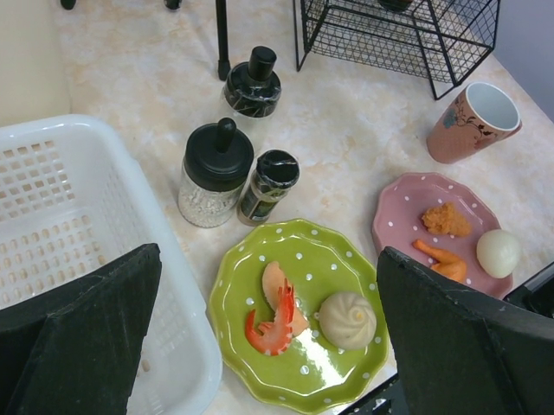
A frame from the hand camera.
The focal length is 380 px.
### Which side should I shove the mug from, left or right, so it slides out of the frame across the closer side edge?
left

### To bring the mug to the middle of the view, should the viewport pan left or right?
right

